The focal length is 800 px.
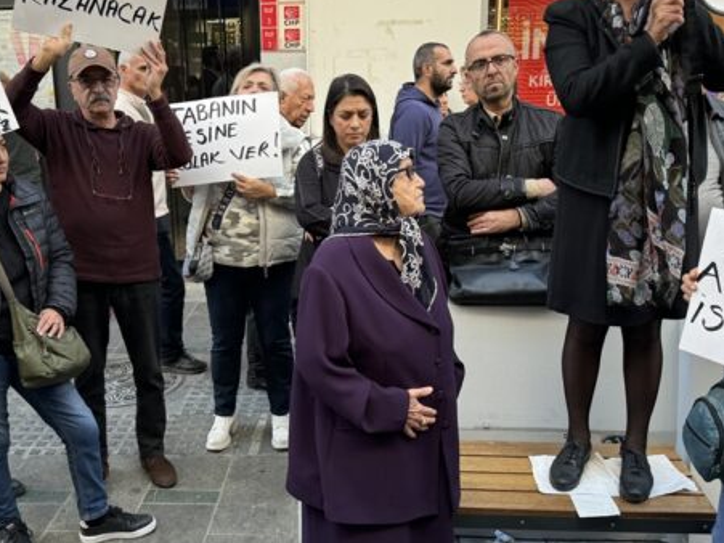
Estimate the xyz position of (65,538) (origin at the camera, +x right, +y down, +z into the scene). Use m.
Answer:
(-1.38, 1.24, 3.64)

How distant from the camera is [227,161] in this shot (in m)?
4.24

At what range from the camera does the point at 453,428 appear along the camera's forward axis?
2601 mm

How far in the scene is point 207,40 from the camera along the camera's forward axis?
24.0 feet

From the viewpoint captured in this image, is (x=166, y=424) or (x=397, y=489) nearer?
(x=397, y=489)

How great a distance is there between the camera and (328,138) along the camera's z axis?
3980 mm

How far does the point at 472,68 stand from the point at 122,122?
5.50 feet

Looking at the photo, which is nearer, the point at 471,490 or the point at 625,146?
the point at 625,146

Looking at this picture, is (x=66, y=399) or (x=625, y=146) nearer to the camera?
(x=625, y=146)

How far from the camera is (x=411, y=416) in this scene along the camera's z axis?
2405 mm

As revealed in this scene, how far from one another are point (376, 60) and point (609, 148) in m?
4.54

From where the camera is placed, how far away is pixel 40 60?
10.8 feet

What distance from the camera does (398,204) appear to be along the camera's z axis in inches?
95.8

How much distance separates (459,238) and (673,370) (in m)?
1.10

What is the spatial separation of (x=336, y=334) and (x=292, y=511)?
188 cm

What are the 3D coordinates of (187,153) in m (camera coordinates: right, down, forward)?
(-0.86, -0.58, 3.89)

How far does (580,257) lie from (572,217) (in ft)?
0.47

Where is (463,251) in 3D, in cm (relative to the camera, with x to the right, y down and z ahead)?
(46, -9, 368)

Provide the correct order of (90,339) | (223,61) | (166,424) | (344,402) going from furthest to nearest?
(223,61) > (166,424) > (90,339) > (344,402)

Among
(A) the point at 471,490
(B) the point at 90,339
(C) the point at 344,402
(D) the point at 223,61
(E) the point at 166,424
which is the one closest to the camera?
(C) the point at 344,402

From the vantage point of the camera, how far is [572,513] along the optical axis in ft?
9.72

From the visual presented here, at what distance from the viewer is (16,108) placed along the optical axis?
351 centimetres

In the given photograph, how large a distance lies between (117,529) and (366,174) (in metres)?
2.23
